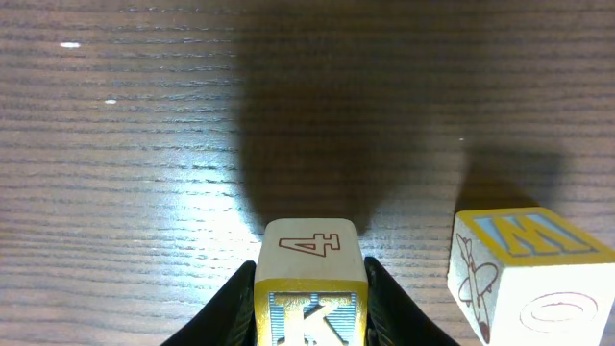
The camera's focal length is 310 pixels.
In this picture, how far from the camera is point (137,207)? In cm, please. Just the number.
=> 10.4
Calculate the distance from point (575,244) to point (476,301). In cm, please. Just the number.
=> 3.0
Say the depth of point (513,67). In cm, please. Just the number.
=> 8.8
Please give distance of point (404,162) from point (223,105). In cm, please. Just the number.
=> 5.8
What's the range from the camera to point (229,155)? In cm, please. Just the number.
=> 9.7
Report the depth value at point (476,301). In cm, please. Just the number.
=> 9.1
